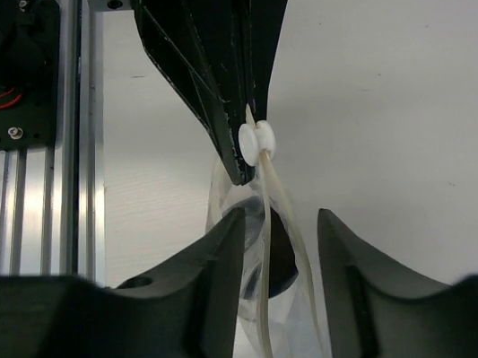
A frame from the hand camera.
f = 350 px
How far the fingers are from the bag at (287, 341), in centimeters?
24.8 cm
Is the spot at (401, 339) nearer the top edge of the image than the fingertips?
no
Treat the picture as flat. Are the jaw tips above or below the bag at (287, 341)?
above
